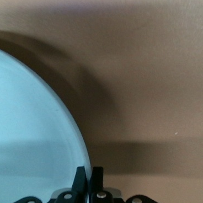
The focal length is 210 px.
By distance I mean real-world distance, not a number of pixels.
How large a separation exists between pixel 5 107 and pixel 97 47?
0.289ft

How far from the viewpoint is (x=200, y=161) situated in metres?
0.162

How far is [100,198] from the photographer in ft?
0.374

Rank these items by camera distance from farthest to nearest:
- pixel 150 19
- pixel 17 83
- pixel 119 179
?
pixel 119 179
pixel 17 83
pixel 150 19

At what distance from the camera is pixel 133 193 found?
0.183 meters

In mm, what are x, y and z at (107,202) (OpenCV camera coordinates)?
(3, 52, 110)

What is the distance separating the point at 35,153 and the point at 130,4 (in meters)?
0.136

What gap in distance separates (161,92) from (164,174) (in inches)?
2.76

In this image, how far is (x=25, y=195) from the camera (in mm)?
193

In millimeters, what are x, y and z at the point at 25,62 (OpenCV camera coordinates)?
(-55, -28, 154)

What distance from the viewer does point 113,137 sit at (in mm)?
166

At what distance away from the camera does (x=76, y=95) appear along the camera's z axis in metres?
0.157

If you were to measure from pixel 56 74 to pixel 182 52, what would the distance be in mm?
87

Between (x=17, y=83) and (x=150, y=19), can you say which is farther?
(x=17, y=83)

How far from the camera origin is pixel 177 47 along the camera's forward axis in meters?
0.135

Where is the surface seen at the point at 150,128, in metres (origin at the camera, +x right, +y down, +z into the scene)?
(0.036, 0.020, 0.158)

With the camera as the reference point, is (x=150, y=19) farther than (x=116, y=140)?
No

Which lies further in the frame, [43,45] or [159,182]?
[159,182]

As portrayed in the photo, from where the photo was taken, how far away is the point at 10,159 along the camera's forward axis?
18.7cm

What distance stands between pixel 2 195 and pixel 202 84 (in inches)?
7.67

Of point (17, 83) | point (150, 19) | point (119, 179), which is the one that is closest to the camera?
point (150, 19)

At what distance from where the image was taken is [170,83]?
14.4 cm

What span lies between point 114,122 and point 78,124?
0.093 ft
